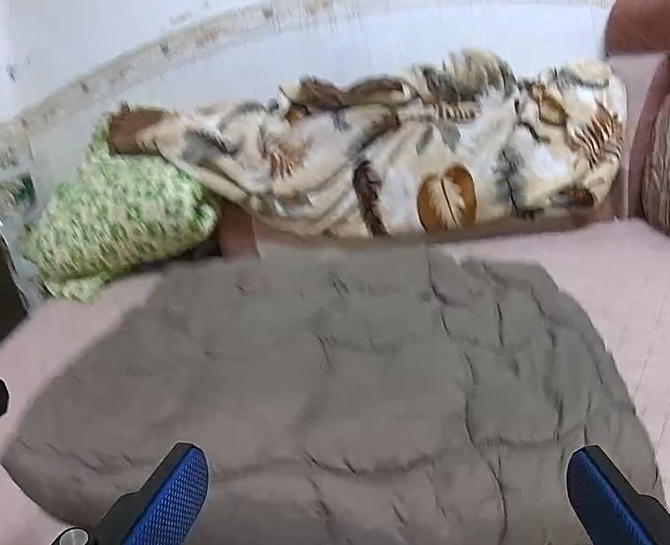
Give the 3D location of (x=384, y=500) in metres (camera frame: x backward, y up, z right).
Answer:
(-0.210, -0.122, 0.024)

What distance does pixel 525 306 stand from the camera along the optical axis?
1.115 ft

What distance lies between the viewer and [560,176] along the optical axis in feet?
2.28

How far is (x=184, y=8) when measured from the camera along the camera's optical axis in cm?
97.8

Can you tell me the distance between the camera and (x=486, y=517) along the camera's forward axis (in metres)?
0.19

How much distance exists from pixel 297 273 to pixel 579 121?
25.88 inches

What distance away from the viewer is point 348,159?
79.8cm

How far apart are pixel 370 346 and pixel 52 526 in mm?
345

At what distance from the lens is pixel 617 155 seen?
668mm

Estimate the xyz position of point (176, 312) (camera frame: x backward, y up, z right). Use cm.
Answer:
(-42.2, -3.8, -16.2)

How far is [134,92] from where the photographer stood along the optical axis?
1.07 m

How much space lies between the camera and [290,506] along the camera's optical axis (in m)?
0.22

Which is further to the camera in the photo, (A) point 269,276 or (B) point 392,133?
(B) point 392,133

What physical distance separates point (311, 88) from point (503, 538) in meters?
0.91

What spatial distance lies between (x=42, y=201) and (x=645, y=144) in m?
1.57

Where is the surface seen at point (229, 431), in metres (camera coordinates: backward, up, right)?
(-0.256, -0.098, -0.069)

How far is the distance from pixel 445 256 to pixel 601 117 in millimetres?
558

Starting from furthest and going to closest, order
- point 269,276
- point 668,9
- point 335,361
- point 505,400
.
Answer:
point 668,9, point 269,276, point 335,361, point 505,400

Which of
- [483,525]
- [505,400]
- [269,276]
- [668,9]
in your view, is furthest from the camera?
[668,9]

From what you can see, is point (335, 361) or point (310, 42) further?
point (310, 42)

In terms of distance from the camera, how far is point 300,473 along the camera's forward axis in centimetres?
22.8

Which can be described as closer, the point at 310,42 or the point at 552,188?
the point at 552,188

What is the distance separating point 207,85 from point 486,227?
2.632 ft
